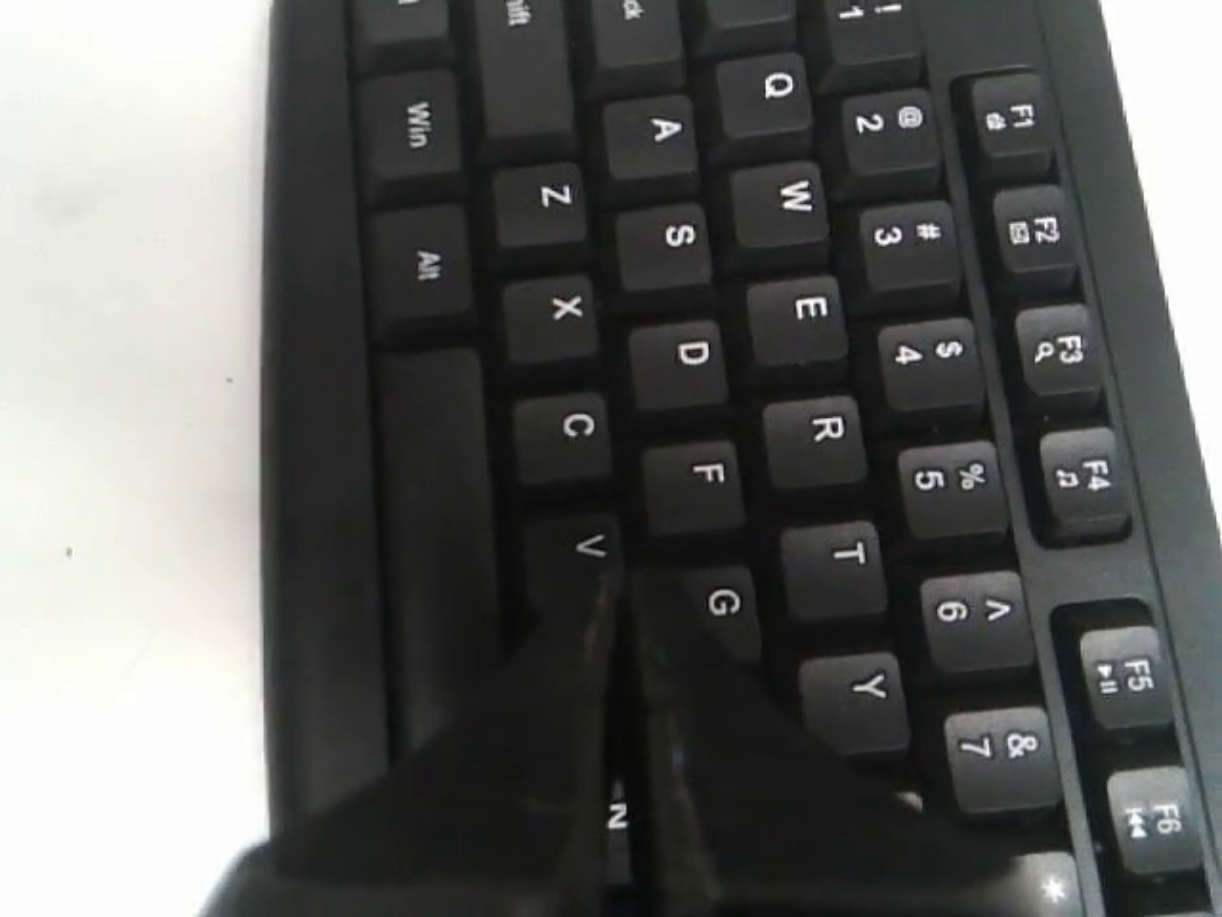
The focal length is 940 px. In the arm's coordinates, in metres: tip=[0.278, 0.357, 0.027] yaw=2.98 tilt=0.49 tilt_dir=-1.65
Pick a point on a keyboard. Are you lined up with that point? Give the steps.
Keyboard: pixel (753, 297)
Going straight down, the gripper lands at: (622, 667)
Gap right in the image ~ 0.020 m
Gap up in the image ~ 0.056 m
Image right, in the arm's axes = (cos(yaw), sin(yaw)) = (cos(2.98), sin(2.98)) = (-0.987, 0.161)
Image up, in the arm's axes = (-sin(yaw), cos(yaw)) = (-0.161, -0.987)
Move = gap right * image right + gap up * image up = 0.020 * (-0.987, 0.161) + 0.056 * (-0.161, -0.987) = (-0.029, -0.052) m
New position = tip + move = (0.278, 0.357) + (-0.029, -0.052) = (0.249, 0.305) m
Distance to move = sqrt((-0.029)**2 + (-0.052)**2) = 0.060 m
Lined up (within 0.02 m)? 0.060 >= 0.02, so no
